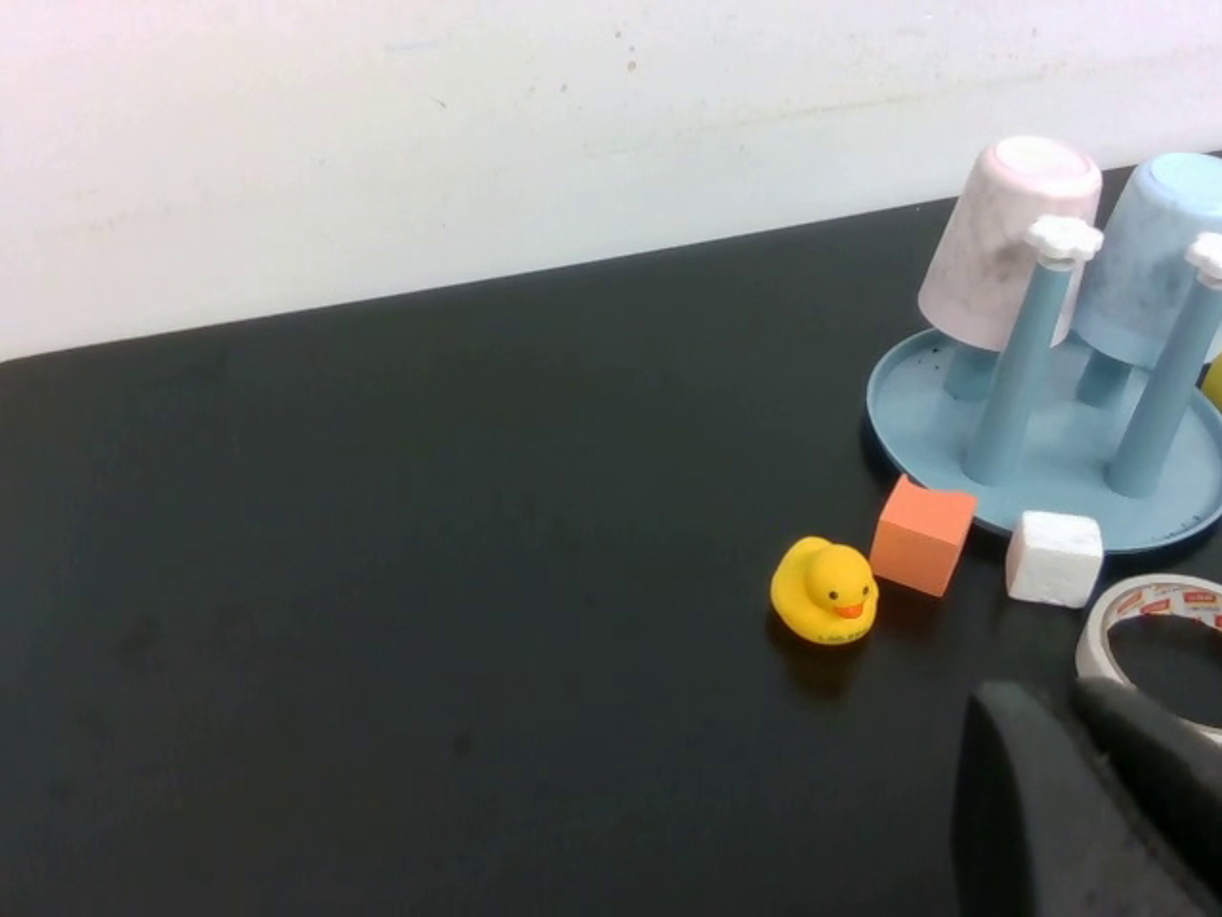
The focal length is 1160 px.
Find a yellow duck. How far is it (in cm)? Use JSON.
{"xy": [825, 591], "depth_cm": 50.8}
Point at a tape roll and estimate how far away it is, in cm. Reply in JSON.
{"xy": [1165, 593], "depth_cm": 55.0}
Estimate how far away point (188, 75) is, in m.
0.612
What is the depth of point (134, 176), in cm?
63.1
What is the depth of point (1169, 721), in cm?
10.4
